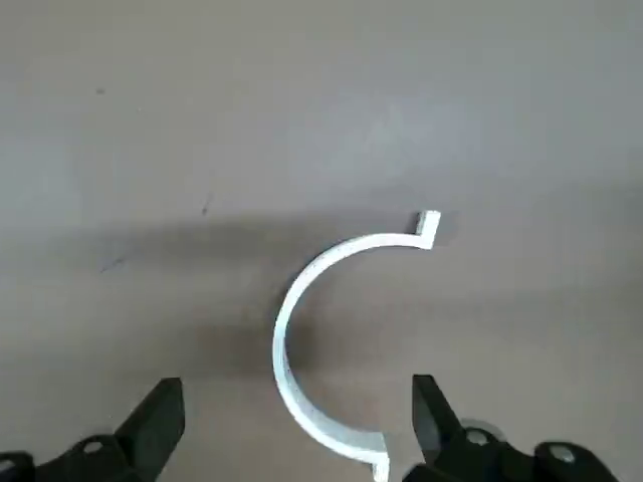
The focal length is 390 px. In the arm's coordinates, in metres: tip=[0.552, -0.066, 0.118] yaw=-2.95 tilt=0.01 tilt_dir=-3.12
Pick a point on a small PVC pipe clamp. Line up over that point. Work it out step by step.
Small PVC pipe clamp: at (363, 446)
Where the gripper would land: (308, 302)
Gap right in the image: about 0.037 m
Gap up in the image: about -0.105 m
Image right, in the arm's axes = (cos(yaw), sin(yaw)) = (cos(-2.95), sin(-2.95)) = (-0.982, -0.190)
Image up, in the arm's axes = (-sin(yaw), cos(yaw)) = (0.190, -0.982)
Move = gap right * image right + gap up * image up = 0.037 * (-0.982, -0.190) + (-0.105) * (0.190, -0.982) = (-0.056, 0.096) m
Target = tip + move = (0.552, -0.066) + (-0.056, 0.096) = (0.496, 0.030) m
Distance to move = sqrt((-0.056)^2 + 0.096^2) = 0.111 m
Already lined up (within 0.02 m)? 0.111 >= 0.02, so no
